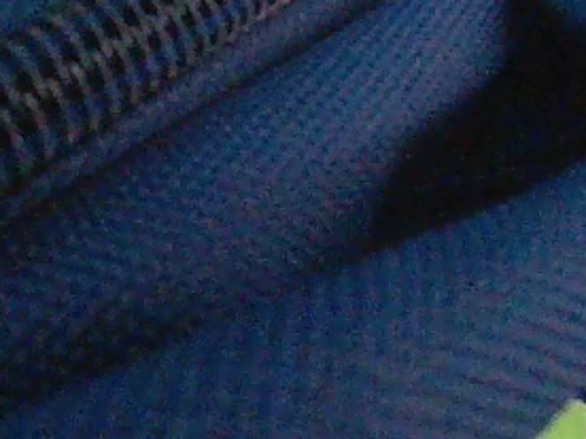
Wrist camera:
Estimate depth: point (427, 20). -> 7.7 centimeters
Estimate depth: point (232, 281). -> 6.4 centimeters
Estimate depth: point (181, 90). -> 6.6 centimeters
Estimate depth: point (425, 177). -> 7.6 centimeters
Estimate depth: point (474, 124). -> 7.9 centimeters
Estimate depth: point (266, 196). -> 6.6 centimeters
